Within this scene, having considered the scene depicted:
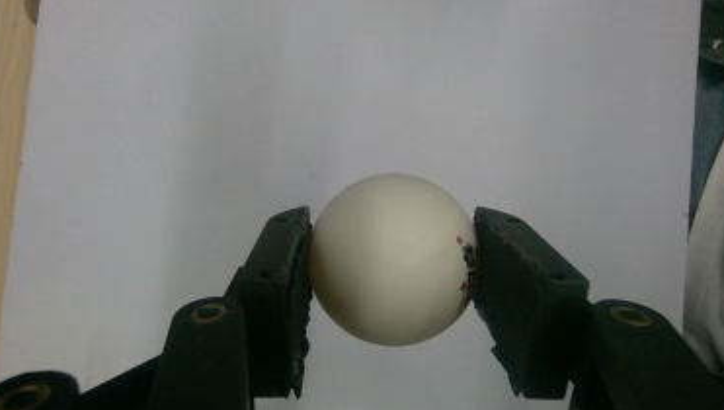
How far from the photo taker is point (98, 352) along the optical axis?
12.89 inches

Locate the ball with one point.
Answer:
(391, 260)

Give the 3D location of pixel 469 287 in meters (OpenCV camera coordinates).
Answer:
(0.021, 0.016, 0.083)

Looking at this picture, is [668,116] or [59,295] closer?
[668,116]

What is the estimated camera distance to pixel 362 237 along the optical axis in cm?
8.0

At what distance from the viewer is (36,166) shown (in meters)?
0.344

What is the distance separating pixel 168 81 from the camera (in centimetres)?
33.5

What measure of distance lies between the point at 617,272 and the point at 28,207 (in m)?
0.454

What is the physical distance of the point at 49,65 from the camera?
1.140 ft

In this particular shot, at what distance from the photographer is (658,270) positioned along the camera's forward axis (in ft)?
0.932

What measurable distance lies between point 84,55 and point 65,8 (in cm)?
4.5

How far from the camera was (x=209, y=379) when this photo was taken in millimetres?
49

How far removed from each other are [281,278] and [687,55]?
1.116ft

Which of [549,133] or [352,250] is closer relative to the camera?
[352,250]

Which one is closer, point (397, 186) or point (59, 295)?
point (397, 186)

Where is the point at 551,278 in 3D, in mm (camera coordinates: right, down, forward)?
(29, 11, 64)

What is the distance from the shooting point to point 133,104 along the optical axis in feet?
1.107

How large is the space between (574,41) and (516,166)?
96 millimetres
